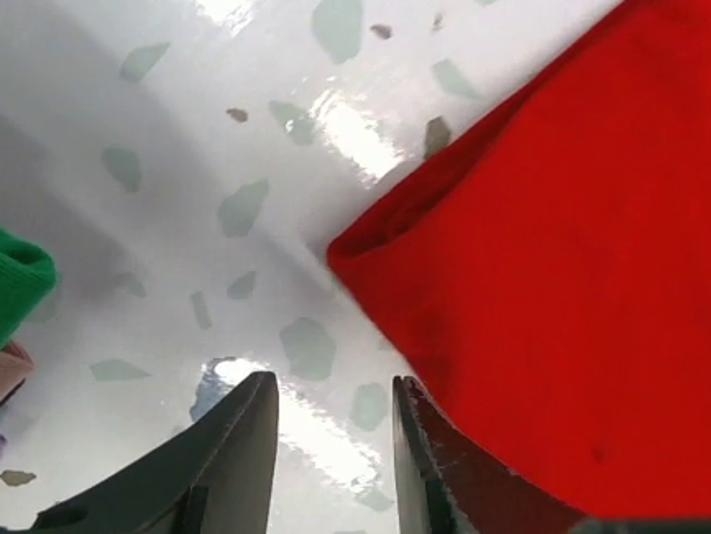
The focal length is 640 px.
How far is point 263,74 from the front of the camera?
160mm

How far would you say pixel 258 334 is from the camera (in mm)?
178

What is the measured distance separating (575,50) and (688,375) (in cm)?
11.1

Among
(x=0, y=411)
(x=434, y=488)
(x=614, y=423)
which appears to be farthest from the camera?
(x=614, y=423)

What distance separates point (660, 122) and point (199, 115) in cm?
12.7

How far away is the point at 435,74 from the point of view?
16.8 cm

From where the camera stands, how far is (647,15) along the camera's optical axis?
172 mm

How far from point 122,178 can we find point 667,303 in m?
0.163

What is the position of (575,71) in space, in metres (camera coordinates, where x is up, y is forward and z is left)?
(0.052, 0.171, -0.059)

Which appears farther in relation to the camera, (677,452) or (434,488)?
(677,452)

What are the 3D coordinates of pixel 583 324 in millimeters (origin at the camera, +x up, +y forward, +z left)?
(-18, 193, -70)

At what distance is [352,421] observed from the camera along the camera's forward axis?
7.47 inches

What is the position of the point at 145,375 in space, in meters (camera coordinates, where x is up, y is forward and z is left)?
(-0.030, 0.175, 0.057)

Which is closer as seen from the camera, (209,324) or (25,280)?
(25,280)

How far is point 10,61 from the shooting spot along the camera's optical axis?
150 millimetres

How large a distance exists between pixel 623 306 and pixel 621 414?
0.038 m

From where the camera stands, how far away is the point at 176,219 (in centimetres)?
16.6

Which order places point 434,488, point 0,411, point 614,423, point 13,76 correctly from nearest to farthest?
point 434,488 → point 13,76 → point 0,411 → point 614,423

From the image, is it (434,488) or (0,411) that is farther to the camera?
(0,411)

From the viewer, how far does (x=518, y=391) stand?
0.641ft

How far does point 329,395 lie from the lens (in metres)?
0.186

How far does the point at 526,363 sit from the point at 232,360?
0.088 metres

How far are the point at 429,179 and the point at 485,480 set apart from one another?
104 millimetres
